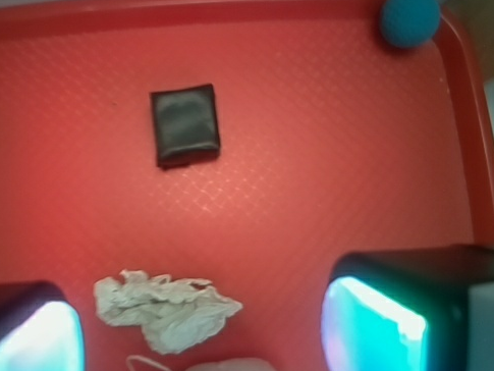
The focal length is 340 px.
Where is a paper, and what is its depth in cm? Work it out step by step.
Pixel: (178, 313)
Edges: (95, 305), (225, 321)
Span in pixels = sqrt((225 - 95)^2 + (321 - 305)^2) = 131 px
Real span: about 8.2 cm
Depth = focal length * real span / span in pixels = 340 * 8.2 / 131 = 21.3 cm
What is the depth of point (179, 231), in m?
0.229
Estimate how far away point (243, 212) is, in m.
0.231
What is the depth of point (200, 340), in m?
0.206
